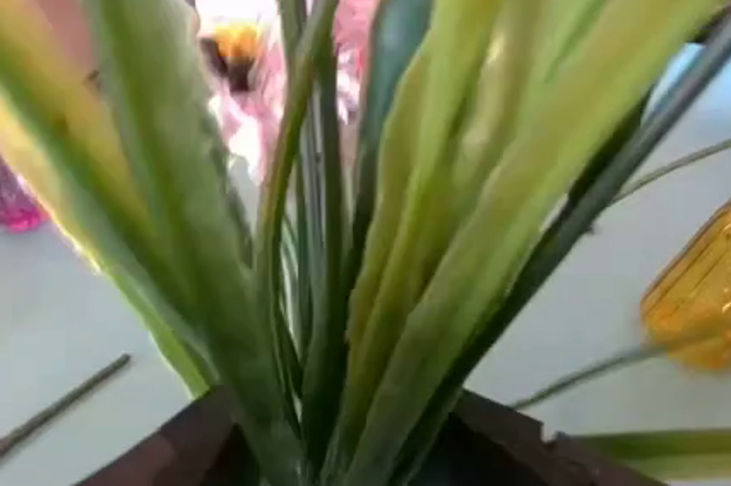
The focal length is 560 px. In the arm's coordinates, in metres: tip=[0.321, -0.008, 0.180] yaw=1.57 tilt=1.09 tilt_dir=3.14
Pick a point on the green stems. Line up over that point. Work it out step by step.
Green stems: at (326, 317)
Going straight down, the gripper lands at: (340, 384)
Gap right in the image ≈ -0.005 m
Gap up in the image ≈ -0.008 m (measured parallel to the ground, though from here the point appears above the landing spot)
Image right, in the arm's axes = (cos(yaw), sin(yaw)) = (cos(1.57), sin(1.57)) = (0.001, 1.000)
Image up, in the arm's axes = (-sin(yaw), cos(yaw)) = (-1.000, 0.001)
Move = gap right × image right + gap up × image up = -0.005 × (0.001, 1.000) + (-0.008) × (-1.000, 0.001) = (0.008, -0.005) m
New position = tip + move = (0.321, -0.008) + (0.008, -0.005) = (0.329, -0.013) m
Distance to move = √(0.008² + (-0.005)²) = 0.009 m
Lined up already (within 0.02 m)? 0.009 < 0.02, so yes
